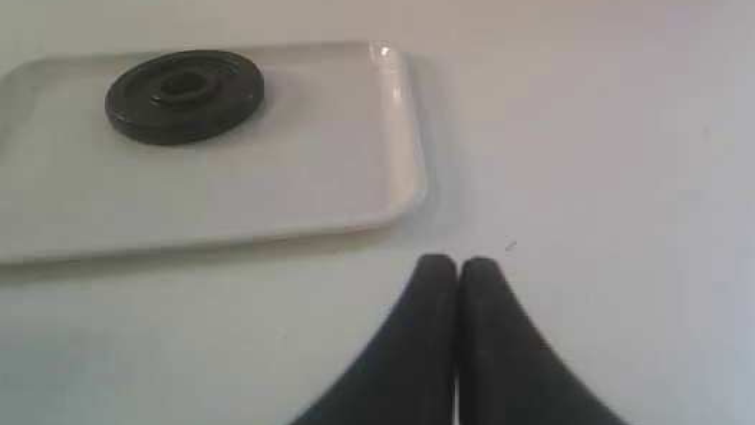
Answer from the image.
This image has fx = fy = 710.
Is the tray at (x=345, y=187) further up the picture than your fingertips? Yes
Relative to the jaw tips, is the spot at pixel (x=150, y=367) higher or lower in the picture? Lower
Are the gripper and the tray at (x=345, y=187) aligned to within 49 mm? No
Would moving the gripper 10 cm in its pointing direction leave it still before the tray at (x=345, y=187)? Yes
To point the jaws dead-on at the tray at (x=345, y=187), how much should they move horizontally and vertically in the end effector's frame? Left 59 mm and down 106 mm
